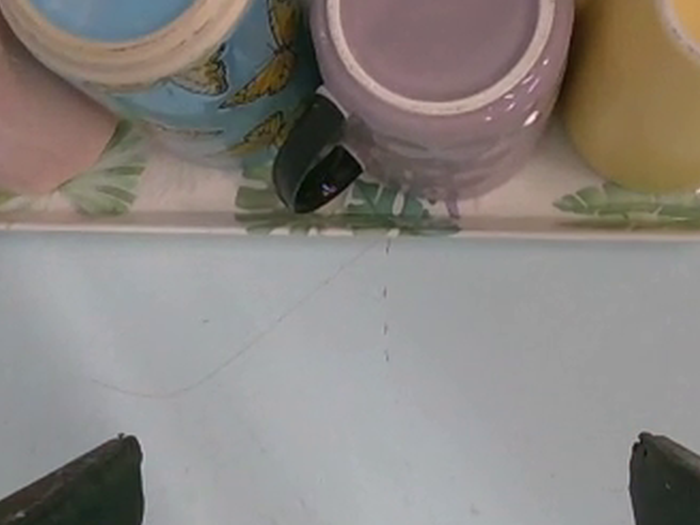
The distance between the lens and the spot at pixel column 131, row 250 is 36.5 cm.
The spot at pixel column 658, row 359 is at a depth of 32.7 cm.
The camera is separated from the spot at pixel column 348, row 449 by 34.0 cm.
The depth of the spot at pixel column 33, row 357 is 36.5 cm.
